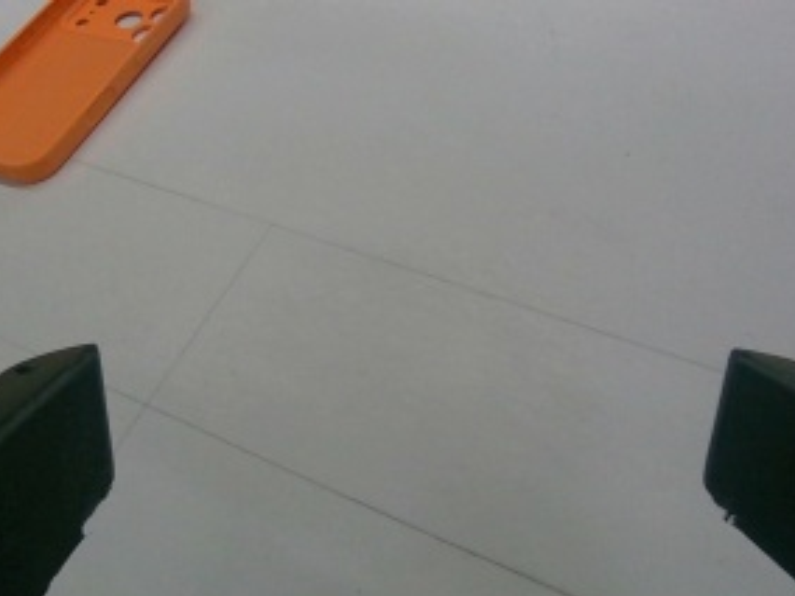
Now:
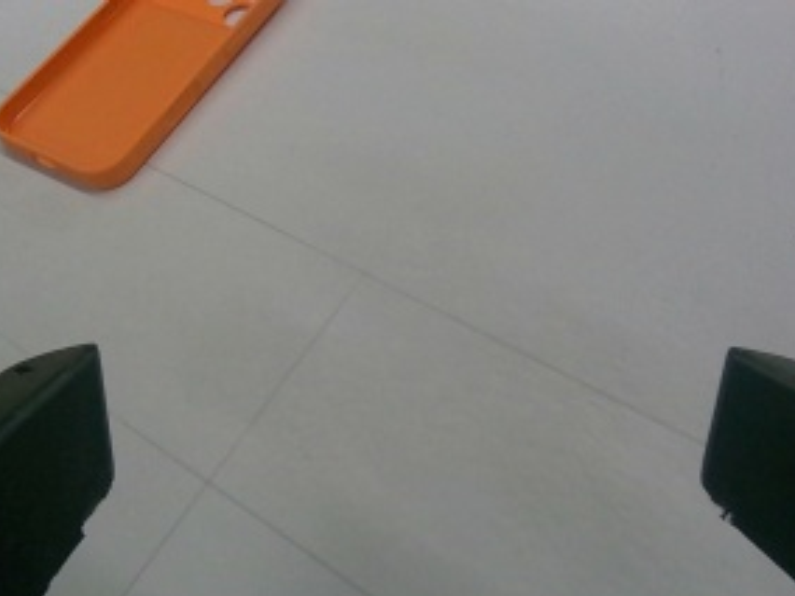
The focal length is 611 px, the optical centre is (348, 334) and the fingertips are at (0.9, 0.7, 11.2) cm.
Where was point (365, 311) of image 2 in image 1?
[275, 254]
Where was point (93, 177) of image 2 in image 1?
[21, 172]
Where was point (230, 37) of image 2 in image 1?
[137, 51]
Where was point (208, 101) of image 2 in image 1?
[124, 103]
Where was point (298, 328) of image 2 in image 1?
[217, 274]
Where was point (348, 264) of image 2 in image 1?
[257, 219]
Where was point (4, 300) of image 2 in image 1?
out of view
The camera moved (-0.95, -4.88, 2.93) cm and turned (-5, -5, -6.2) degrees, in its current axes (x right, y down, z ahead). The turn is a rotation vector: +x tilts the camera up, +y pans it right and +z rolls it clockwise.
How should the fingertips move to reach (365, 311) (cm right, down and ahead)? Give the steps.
Match in image 1: (275, 254)
Lens distortion: small
Without the rotation = (275, 254) rotated by (5, 5, 6.2) degrees = (340, 195)
Disparity in y = 195 - 311 = -116 px
Pixels from centre = 195 - 334 = -139 px
Depth = (focal length × move down - pixels from centre × move ahead) / disparity = (611 × (-4.88) - (-139) × 2.93) / (-116) = (-2981.68 - (-407.27)) / (-116) = -2574.41 / (-116) = 22.2 cm
Right of the camera = (x - centre x) × depth / focal length = (365 - 348) × 22.2 / 611 = 0.6 cm
Down from the camera = (y - centre y) × depth / focal length = (311 - 334) × 22.2 / 611 = -0.8 cm
Offset = (right, down, depth) - fingertips = (0.6, -0.8, 22.2) - (0.9, 0.7, 11.2) = (-0.3, -1.5, 11.0) cm
Is that point where the fingertips would close? no
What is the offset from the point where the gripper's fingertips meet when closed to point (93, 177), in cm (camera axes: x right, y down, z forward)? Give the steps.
Match in image 1: (21, 172)
Lens distortion: small
Without the rotation = (21, 172) rotated by (5, 5, 6.2) degrees = (100, 90)
Disparity in y = 90 - 177 = -87 px
Pixels from centre = 90 - 334 = -244 px
Depth = (focal length × move down - pixels from centre × move ahead) / disparity = (611 × (-4.88) - (-244) × 2.93) / (-87) = (-2981.68 - (-714.92)) / (-87) = -2266.76 / (-87) = 26.1 cm
Right of the camera = (x - centre x) × depth / focal length = (93 - 348) × 26.1 / 611 = -10.9 cm
Down from the camera = (y - centre y) × depth / focal length = (177 - 334) × 26.1 / 611 = -6.7 cm
Offset = (right, down, depth) - fingertips = (-10.9, -6.7, 26.1) - (0.9, 0.7, 11.2) = (-11.8, -7.4, 14.9) cm
Is that point where the fingertips would close? no
